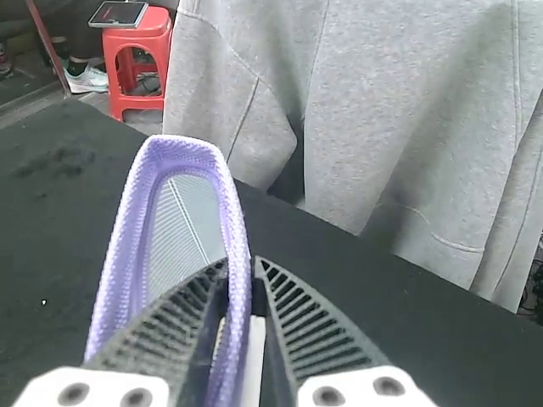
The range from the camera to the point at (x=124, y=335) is 3.7 inches.
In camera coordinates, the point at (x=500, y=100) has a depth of 17.3 inches.
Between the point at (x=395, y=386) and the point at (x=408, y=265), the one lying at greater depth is the point at (x=408, y=265).
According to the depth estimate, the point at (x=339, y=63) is 18.3 inches from the camera.
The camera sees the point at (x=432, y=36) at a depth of 16.4 inches.
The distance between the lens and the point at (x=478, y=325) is 16.5 inches.
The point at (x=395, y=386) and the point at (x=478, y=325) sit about 15.9 inches from each other.
